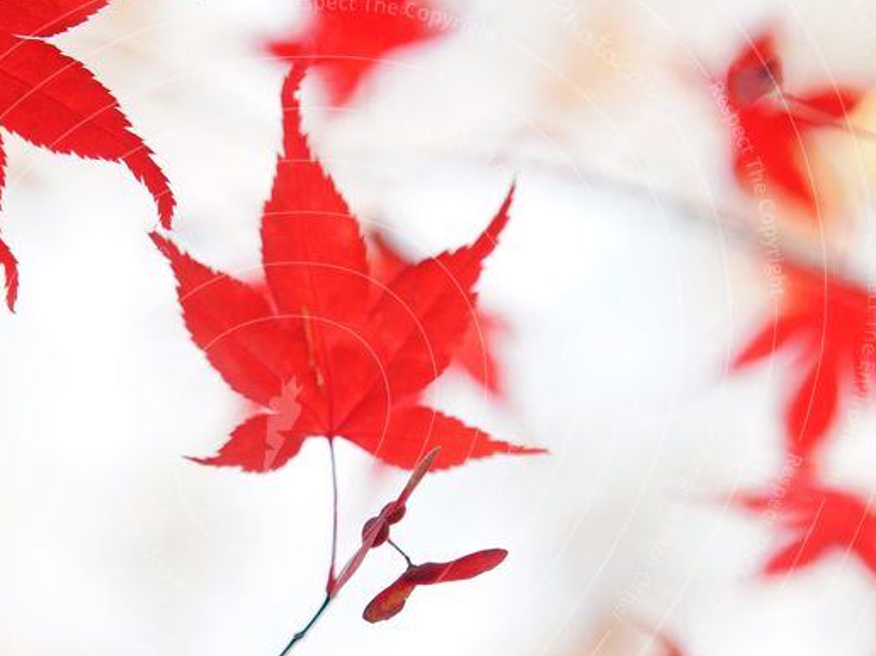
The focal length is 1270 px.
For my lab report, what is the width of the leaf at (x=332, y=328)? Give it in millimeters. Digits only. 57
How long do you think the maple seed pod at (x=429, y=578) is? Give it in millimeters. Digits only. 23
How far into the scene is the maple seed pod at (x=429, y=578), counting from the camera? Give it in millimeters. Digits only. 185
